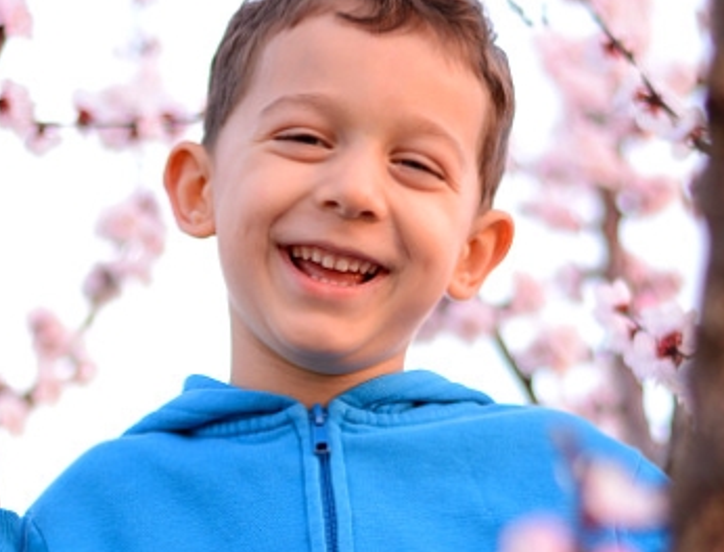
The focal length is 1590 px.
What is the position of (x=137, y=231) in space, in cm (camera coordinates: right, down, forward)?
(-66, -13, 469)

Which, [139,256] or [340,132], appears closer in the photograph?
[340,132]

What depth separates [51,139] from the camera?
3.54m

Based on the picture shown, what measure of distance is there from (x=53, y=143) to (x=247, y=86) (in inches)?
66.6

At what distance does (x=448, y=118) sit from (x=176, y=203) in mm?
404

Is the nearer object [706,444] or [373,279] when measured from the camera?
[706,444]

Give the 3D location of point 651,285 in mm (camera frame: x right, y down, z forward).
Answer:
(722, 24, 3969)

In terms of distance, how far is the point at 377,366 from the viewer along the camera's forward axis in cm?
196

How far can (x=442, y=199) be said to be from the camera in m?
1.85

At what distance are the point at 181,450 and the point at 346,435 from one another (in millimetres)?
212

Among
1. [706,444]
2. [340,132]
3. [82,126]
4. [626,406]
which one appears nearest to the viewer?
[706,444]

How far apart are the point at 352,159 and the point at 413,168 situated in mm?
84

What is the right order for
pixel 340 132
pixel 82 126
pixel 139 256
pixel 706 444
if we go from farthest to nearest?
pixel 139 256
pixel 82 126
pixel 340 132
pixel 706 444

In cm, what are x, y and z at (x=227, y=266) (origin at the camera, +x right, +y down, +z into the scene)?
(-16, -1, 191)

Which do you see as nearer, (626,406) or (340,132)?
(340,132)

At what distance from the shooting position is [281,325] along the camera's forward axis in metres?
1.85

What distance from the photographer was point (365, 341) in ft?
6.12

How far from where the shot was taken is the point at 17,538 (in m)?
1.80

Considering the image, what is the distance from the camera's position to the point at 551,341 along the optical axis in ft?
15.6

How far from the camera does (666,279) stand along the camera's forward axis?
4.13 metres

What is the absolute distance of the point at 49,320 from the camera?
4656 millimetres

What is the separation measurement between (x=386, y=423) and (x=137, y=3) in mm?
3442

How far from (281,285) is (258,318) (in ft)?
0.21
